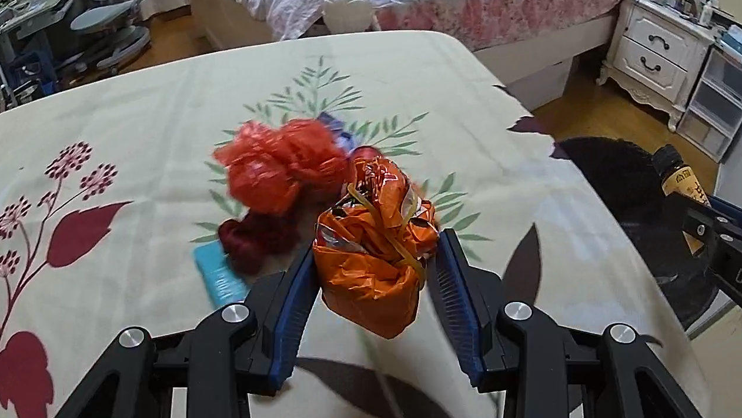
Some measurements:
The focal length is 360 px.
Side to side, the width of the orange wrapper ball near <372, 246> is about 3.6 cm.
